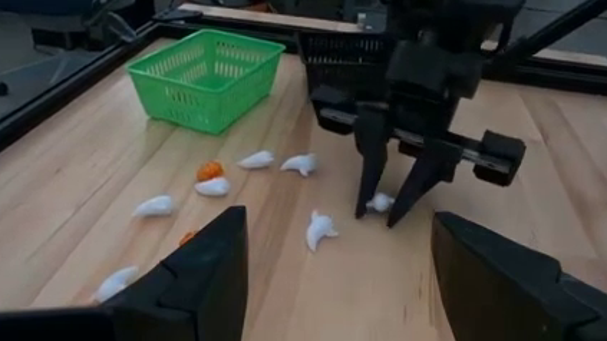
If you counted objects on each side of the photo's vertical midline, which side's count, right or left, would leave out the orange pumpkin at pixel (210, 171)?
Answer: right
If this photo were rotated 180 degrees, which side would the orange pumpkin be on, right or left?
Answer: right
